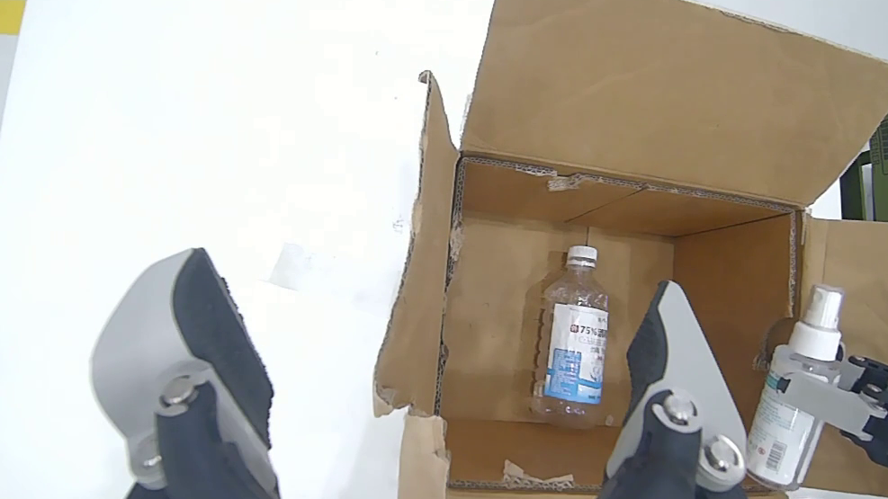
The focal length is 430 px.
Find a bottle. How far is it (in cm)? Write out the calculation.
Position in the image: (575, 307)
Edge pixels: (567, 427), (576, 245)
Size in the image = sqrt((576 - 567)^2 + (427 - 245)^2) = 182 px
Actual size ≈ 18.1 cm
Distance from the camera = focal length * actual size / size in the image = 430 * 18.1 / 182 = 42.8 cm
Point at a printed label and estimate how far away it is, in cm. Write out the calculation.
Position in the image: (575, 369)
Edge pixels: (571, 400), (582, 307)
Size in the image = sqrt((582 - 571)^2 + (400 - 307)^2) = 94 px
Actual size ≈ 9.0 cm
Distance from the camera = focal length * actual size / size in the image = 430 * 9.0 / 94 = 41.2 cm
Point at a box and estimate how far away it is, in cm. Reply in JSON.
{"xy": [671, 136], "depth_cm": 30.1}
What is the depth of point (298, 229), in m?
0.44
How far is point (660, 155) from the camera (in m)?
0.31
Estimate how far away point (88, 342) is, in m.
0.40
